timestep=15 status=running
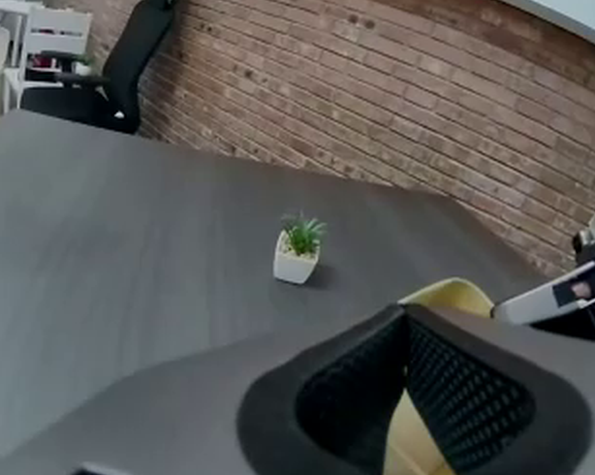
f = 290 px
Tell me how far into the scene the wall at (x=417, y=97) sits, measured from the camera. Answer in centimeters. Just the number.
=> 83.4
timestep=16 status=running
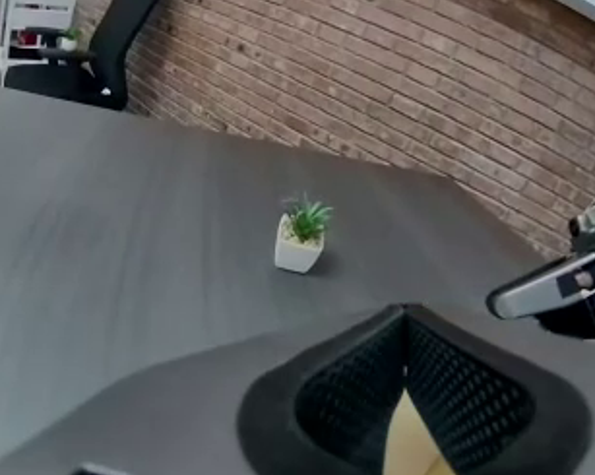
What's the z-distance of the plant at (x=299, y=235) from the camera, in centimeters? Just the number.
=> 34.7
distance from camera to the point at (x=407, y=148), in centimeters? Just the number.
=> 89.9
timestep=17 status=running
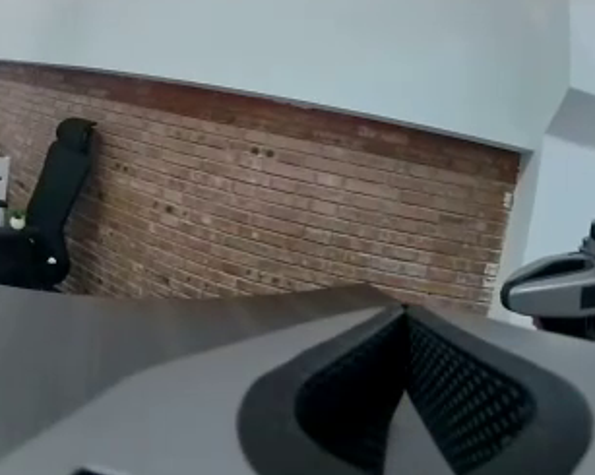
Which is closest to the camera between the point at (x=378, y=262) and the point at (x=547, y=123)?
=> point at (x=547, y=123)
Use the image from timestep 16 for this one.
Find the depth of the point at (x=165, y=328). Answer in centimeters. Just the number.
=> 27.4
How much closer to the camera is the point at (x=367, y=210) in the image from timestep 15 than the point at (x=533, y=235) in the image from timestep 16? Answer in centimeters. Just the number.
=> 15.8
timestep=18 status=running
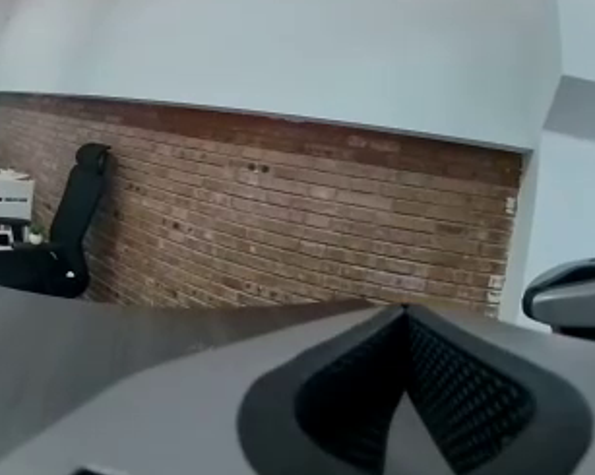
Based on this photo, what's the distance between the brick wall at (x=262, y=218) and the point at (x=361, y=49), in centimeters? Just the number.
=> 81.9
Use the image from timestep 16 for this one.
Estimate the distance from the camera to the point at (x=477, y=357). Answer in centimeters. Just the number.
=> 7.0
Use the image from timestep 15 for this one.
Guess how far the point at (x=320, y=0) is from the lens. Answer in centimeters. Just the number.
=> 88.6
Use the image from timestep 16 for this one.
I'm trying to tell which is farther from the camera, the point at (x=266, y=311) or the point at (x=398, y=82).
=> point at (x=398, y=82)
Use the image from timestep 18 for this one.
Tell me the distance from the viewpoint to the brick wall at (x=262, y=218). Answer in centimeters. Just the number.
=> 133.5
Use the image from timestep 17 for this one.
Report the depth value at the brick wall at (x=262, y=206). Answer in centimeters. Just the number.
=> 131.0
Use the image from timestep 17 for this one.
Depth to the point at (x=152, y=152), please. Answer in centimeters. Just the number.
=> 145.1
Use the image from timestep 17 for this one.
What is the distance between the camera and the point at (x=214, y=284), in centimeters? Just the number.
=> 144.5
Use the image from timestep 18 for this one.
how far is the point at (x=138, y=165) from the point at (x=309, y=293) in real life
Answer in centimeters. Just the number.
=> 118.0
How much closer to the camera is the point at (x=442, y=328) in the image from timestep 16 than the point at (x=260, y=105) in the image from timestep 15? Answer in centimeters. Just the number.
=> 110.0
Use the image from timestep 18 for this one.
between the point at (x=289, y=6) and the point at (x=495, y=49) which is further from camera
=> point at (x=289, y=6)
